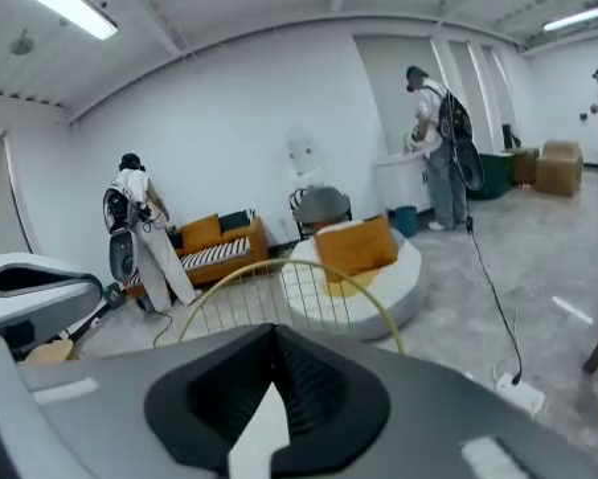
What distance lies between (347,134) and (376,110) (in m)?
0.540

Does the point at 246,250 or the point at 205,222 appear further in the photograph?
the point at 205,222

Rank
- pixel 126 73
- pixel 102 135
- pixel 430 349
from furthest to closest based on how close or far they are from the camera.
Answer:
pixel 102 135 → pixel 126 73 → pixel 430 349

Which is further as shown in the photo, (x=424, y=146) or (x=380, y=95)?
(x=380, y=95)

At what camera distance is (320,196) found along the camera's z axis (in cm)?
148.4

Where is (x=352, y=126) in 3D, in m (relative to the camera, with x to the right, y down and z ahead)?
(0.698, -1.399, 2.271)

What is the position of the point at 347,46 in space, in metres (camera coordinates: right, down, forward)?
(0.703, -2.455, 1.933)

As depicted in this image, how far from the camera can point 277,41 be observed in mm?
1809

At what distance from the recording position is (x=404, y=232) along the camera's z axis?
210.9 cm

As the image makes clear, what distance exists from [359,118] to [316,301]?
7.401 ft

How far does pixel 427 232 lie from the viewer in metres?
2.064

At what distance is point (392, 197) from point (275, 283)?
1699mm

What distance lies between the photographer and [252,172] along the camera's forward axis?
2292 millimetres

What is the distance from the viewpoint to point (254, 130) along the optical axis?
84.20 inches

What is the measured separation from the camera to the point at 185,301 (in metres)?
1.826

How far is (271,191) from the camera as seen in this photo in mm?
2395

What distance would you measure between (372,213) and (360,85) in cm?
169.2
